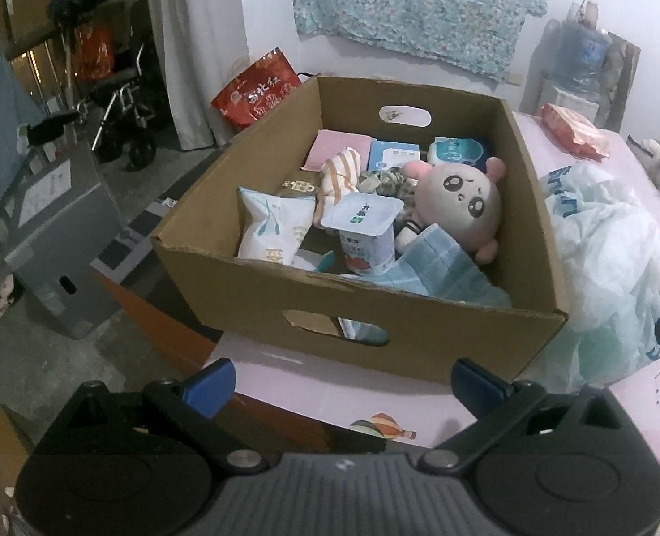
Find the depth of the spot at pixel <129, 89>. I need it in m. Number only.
1.218
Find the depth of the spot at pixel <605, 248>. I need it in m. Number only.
0.190
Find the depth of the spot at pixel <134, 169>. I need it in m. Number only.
1.491
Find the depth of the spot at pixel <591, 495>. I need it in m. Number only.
0.036
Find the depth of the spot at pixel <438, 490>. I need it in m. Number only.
0.048
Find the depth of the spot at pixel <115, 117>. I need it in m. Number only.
1.313
